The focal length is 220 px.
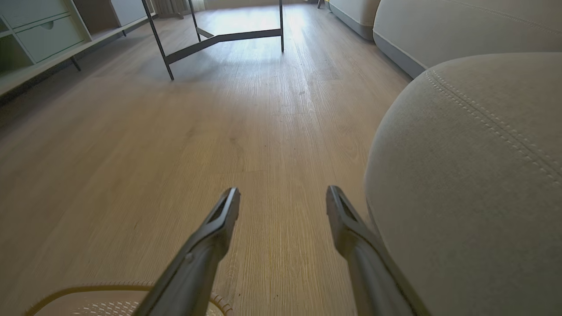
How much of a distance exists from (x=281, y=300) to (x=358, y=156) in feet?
1.375

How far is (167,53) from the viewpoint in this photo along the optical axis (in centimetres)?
149.4

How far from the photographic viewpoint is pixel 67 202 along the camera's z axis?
583 mm

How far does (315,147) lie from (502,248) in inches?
21.06

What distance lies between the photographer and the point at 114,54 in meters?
1.602

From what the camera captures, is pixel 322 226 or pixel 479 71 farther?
pixel 322 226

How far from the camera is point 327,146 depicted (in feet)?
2.198

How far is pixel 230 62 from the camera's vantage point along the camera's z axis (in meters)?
1.279

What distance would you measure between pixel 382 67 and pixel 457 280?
43.83 inches

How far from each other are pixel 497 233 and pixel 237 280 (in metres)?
0.393

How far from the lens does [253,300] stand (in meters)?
0.380

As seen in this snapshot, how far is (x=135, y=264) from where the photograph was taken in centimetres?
44.2

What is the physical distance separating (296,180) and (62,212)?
0.637 meters

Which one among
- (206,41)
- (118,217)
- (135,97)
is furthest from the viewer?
(206,41)

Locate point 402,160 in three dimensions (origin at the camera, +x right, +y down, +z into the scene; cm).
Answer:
(14.9, 0.5, 26.5)

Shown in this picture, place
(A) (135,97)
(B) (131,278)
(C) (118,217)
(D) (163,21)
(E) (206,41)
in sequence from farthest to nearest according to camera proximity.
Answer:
(D) (163,21) > (E) (206,41) > (A) (135,97) > (C) (118,217) > (B) (131,278)

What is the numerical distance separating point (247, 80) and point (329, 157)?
65.7cm

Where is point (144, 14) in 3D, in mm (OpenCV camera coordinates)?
(-1142, -1185, 1763)

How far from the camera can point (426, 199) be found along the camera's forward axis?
226mm

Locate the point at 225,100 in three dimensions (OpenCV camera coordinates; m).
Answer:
(-0.238, -0.243, 0.939)

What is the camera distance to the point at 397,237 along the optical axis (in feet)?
0.927

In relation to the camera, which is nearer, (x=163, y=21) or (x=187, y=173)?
(x=187, y=173)

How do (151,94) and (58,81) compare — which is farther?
(58,81)
